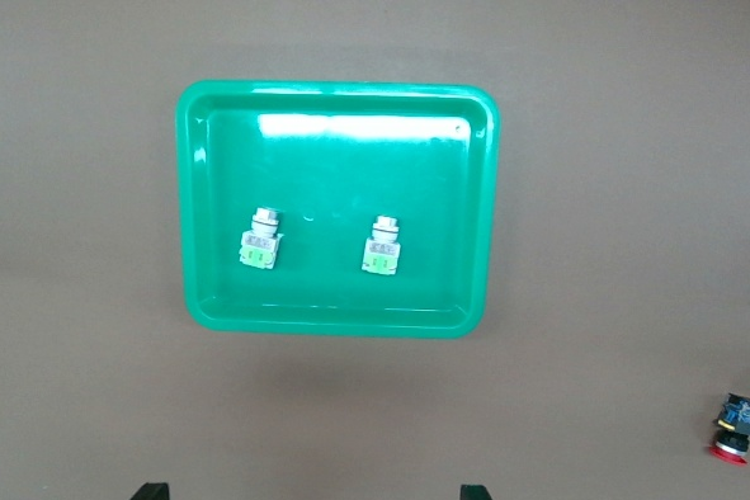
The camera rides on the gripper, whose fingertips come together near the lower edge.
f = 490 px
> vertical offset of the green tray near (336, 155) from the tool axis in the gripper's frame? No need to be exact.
That's 0.20 meters up, gripper frame.
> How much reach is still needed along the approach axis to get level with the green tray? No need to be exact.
About 0.39 meters.
